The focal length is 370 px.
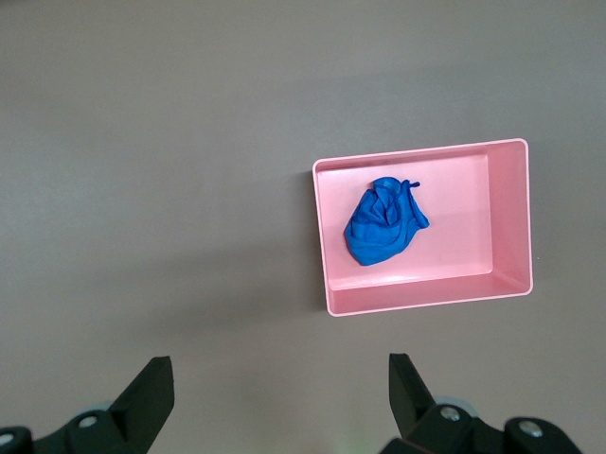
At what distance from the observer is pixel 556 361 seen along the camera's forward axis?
26.64 inches

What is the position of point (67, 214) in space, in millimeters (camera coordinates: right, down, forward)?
(-417, -25, 637)

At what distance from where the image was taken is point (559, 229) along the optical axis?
644 millimetres

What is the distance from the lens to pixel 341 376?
677 mm

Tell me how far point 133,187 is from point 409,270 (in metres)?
0.506

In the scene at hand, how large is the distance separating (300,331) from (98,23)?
62.7cm

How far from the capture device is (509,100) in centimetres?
61.7

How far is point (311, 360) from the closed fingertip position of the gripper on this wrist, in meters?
0.542

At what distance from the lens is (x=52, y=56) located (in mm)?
604

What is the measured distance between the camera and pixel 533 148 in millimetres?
627

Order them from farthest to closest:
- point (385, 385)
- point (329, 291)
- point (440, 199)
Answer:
1. point (385, 385)
2. point (440, 199)
3. point (329, 291)

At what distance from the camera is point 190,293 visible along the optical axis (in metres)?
0.656

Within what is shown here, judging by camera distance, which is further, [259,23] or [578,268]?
[578,268]

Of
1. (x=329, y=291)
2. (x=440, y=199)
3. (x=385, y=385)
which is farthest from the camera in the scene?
(x=385, y=385)

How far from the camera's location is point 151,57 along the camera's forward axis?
1.987 feet

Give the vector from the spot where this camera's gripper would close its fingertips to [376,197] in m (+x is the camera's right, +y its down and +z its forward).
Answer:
(0.130, -0.112, 0.451)

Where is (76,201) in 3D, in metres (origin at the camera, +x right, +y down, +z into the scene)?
(-0.400, -0.046, 0.635)

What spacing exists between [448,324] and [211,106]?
22.43 inches

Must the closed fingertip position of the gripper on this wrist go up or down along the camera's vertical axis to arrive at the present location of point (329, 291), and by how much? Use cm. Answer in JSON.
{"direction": "down", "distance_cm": 4.3}

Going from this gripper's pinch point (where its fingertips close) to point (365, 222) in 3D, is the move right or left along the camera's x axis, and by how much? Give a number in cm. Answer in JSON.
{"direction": "right", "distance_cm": 11.2}

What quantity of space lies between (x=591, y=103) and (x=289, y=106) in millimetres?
514

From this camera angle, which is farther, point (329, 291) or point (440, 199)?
point (440, 199)

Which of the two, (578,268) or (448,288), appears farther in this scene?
(578,268)

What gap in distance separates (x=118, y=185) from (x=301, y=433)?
1.853 feet

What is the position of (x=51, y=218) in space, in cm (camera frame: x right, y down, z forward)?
(-44.6, -1.7, 63.8)

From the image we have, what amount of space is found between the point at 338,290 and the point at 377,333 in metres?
0.109

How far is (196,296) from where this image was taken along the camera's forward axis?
0.657m
